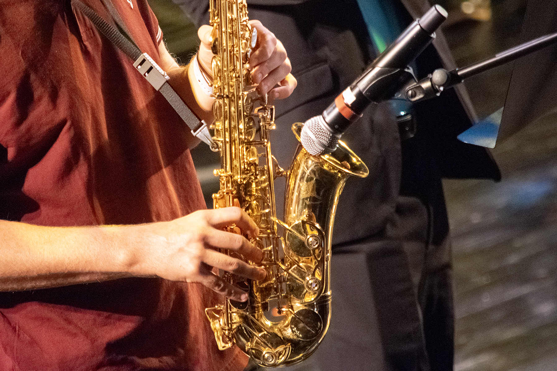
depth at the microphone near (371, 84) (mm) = 904
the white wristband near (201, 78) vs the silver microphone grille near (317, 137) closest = silver microphone grille
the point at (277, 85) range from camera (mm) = 1170
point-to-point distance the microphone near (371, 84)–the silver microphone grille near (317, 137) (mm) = 128
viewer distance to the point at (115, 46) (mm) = 1098
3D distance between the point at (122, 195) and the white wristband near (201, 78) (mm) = 233
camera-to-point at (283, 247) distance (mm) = 1112
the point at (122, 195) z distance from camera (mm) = 1053
